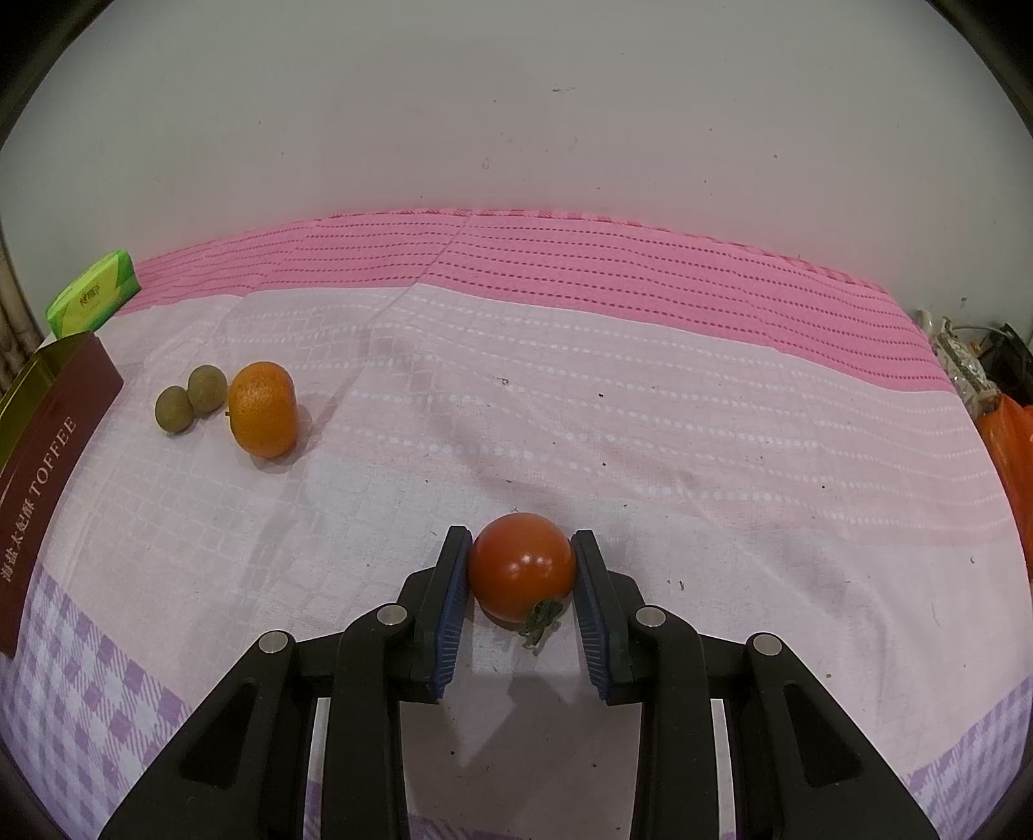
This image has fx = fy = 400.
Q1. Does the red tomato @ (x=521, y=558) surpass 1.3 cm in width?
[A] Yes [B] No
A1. A

